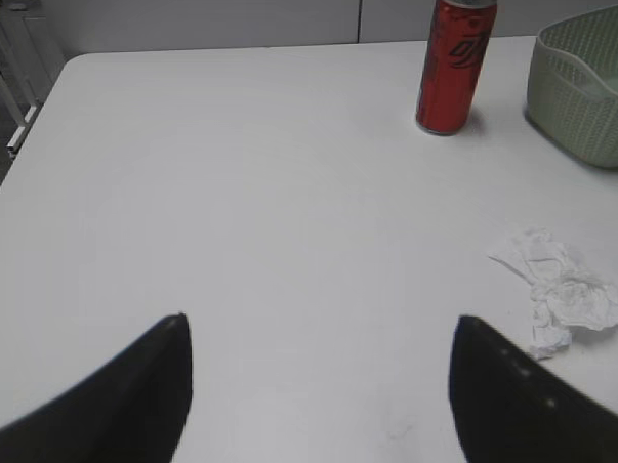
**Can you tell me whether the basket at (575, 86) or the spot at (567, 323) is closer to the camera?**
Looks like the spot at (567, 323).

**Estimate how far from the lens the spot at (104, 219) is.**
Somewhere near 48.1 centimetres.

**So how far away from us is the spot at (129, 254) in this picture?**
Roughly 45.0 centimetres.

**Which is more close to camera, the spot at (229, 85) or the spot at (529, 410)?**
It's the spot at (529, 410).

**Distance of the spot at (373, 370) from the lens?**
Around 37.0 centimetres.

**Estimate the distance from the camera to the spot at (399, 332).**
About 39.1 centimetres from the camera.

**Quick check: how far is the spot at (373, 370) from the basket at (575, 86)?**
That's roughly 33.5 centimetres.

